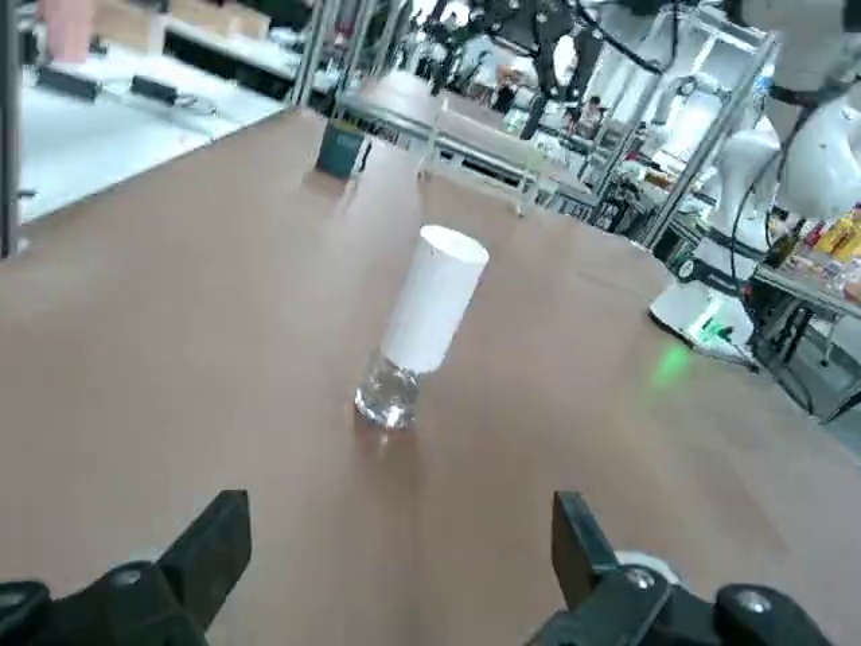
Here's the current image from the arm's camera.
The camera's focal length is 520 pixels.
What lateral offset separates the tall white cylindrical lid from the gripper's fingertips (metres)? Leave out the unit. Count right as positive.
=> +0.017
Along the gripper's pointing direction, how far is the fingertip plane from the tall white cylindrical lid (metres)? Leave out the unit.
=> 0.254
